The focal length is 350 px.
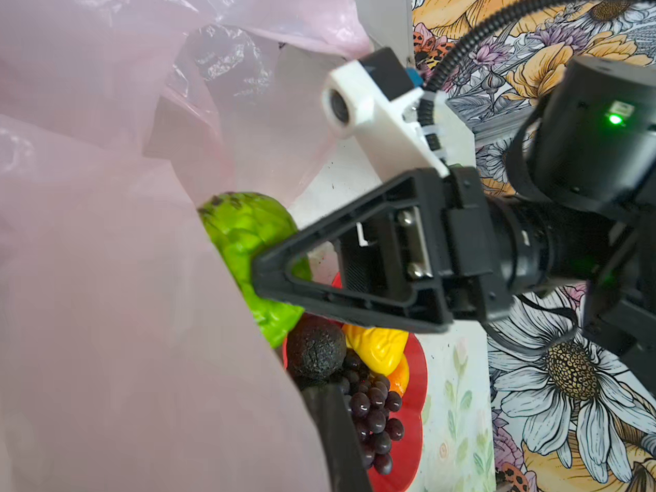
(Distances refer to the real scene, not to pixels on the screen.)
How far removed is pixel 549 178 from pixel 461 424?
1.883 ft

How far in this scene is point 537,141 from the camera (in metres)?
0.171

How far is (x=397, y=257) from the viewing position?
6.10 inches

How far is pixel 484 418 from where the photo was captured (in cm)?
70.2

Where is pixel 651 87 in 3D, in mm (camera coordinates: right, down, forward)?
(130, -60, 135)

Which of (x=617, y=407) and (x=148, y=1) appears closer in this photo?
(x=148, y=1)

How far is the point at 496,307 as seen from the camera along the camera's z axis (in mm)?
151

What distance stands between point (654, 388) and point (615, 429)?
2.082 feet

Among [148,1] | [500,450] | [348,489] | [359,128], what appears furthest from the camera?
[500,450]

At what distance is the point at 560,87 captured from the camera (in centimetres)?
16.0

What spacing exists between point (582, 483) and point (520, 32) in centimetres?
78.5

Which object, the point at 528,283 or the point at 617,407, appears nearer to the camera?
the point at 528,283

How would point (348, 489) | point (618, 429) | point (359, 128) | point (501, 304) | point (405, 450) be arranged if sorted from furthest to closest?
point (618, 429) > point (405, 450) > point (359, 128) > point (501, 304) > point (348, 489)

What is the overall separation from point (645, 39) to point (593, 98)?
0.753 meters

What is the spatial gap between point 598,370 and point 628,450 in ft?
0.395

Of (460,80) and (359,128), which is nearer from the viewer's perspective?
(359,128)

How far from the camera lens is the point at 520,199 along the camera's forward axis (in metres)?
0.178

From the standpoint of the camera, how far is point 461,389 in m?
0.645

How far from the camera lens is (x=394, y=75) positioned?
17.6 centimetres

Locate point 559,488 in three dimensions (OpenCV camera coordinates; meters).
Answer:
(0.431, 0.419, 0.690)

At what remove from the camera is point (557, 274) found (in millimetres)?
175

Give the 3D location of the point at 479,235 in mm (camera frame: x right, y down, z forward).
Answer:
(66, -5, 153)

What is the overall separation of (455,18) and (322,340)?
583 millimetres
